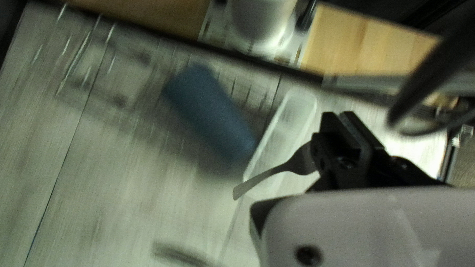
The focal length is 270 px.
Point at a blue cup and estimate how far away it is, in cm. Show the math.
Location: (212, 116)
Endpoints: (178, 73), (251, 156)
Span in the image = sqrt((251 - 178)**2 + (156 - 73)**2) = 111 px
Actual span ~ 14.9 cm
Distance = focal length * actual span / span in the image = 270 * 14.9 / 111 = 36.2 cm
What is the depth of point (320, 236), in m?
0.072
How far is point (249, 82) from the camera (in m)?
0.468
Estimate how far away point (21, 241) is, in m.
0.431
